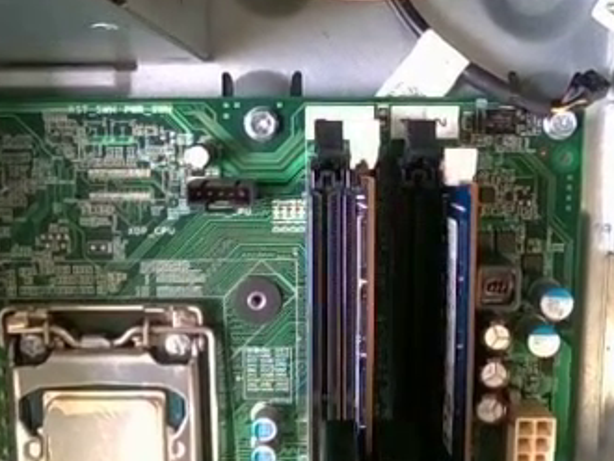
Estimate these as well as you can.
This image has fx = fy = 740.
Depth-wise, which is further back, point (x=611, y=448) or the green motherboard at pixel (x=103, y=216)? Point (x=611, y=448) is further.
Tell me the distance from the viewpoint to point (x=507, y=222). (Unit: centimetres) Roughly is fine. It's 18 centimetres away.
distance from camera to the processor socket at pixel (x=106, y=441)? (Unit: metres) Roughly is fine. The processor socket at pixel (x=106, y=441) sits about 0.18 metres away.
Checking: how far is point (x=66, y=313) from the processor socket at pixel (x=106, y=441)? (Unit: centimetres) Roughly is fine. It comes to 3 centimetres.
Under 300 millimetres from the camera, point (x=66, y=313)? Yes
